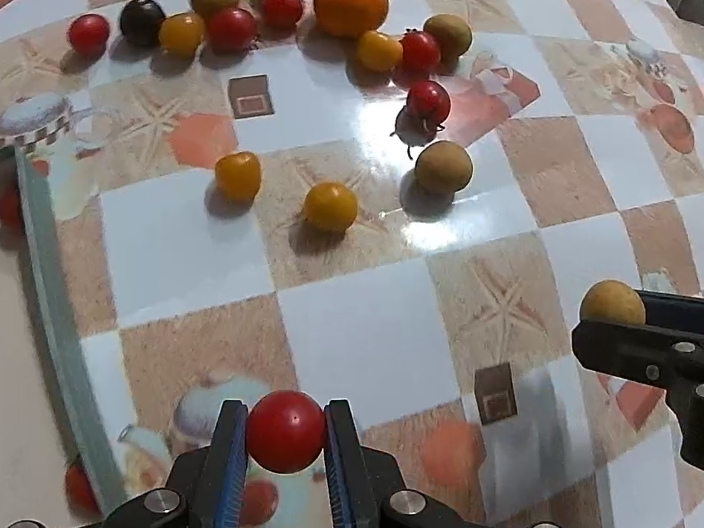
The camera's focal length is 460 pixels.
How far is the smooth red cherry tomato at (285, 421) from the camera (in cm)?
11.8
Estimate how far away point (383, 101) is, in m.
0.211
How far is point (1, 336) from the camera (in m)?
0.172
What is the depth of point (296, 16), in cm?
20.7
